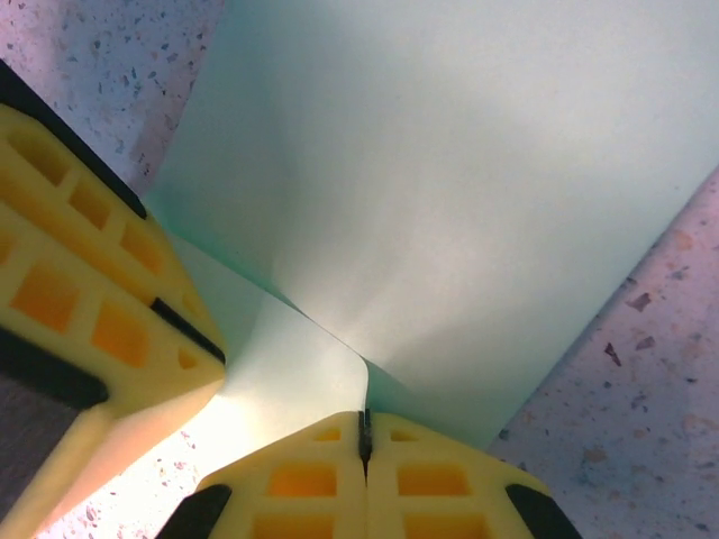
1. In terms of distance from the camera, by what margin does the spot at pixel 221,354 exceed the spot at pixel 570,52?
around 22mm
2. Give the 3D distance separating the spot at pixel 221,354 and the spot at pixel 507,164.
around 69mm
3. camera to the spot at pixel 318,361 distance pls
around 97mm
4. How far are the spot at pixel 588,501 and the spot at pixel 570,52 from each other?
around 80mm
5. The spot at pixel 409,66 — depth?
around 82mm
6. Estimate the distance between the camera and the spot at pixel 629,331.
around 74mm
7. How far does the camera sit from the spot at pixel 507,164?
around 78mm
